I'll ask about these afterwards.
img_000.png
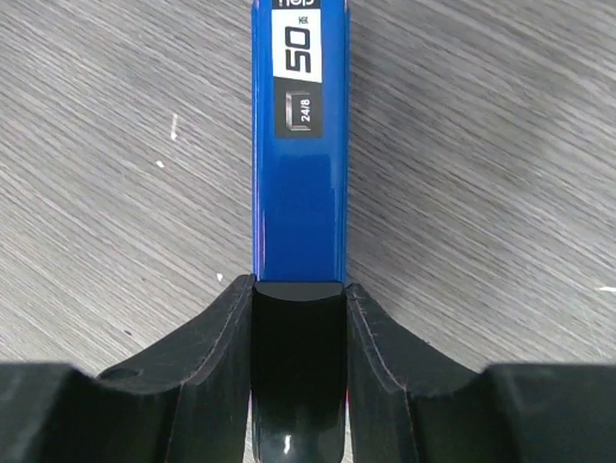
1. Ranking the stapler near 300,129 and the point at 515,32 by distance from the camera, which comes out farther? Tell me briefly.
Looks like the point at 515,32.
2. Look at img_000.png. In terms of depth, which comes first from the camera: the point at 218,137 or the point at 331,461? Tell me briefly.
Going with the point at 331,461.
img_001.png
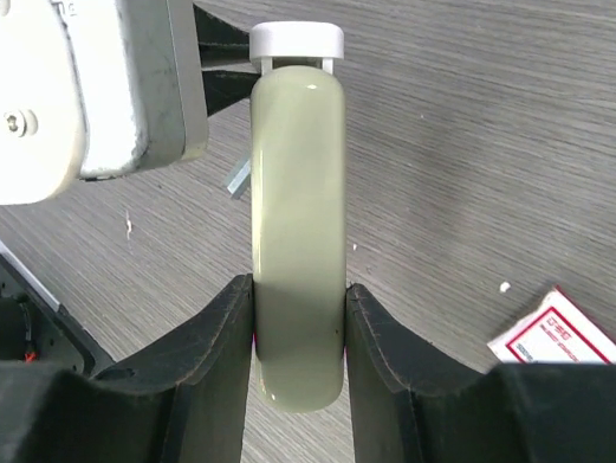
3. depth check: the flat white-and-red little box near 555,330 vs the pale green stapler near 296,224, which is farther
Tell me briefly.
The flat white-and-red little box lies farther out.
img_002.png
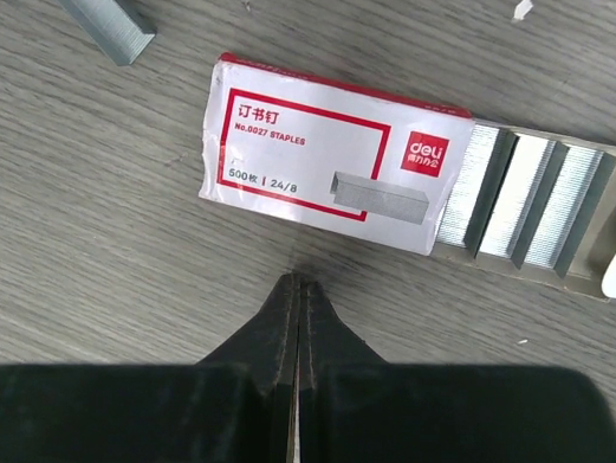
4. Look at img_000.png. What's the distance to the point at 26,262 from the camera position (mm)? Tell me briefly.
Approximately 235 mm.
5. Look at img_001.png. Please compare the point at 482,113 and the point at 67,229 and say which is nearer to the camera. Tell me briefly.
The point at 482,113, it seems.
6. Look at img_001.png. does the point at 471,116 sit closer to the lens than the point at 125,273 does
yes
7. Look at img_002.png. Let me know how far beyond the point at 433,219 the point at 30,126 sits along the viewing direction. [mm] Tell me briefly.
It's 21 mm deeper.
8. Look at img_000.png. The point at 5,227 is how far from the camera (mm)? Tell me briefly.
Maybe 235 mm.
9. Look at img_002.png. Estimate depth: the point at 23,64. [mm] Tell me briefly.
The depth is 138 mm.
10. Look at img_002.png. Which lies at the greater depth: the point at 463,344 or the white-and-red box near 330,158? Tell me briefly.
The point at 463,344 is further.
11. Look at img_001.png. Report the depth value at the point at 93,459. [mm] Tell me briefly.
It's about 45 mm away.
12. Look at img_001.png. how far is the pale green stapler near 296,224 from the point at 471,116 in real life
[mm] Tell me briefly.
Just about 139 mm.
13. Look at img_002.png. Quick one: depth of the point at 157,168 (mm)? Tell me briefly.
I'd estimate 144 mm.
